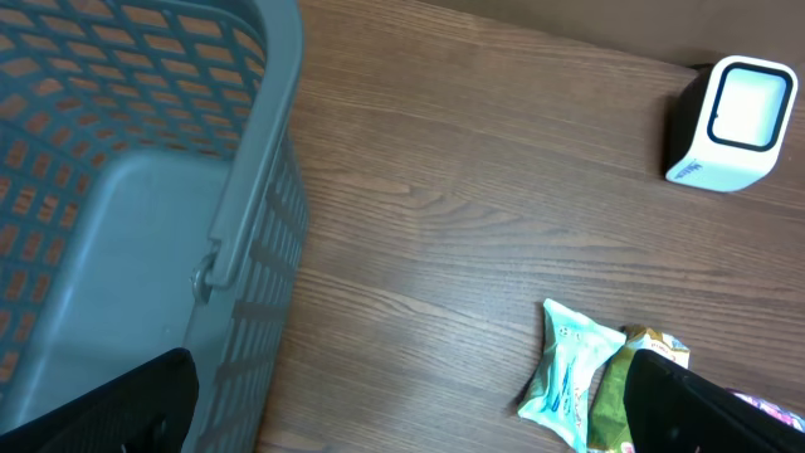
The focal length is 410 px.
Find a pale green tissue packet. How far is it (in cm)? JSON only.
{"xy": [582, 344], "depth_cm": 40.5}
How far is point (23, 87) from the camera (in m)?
0.323
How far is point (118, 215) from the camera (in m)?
0.432
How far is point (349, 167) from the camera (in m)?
0.478
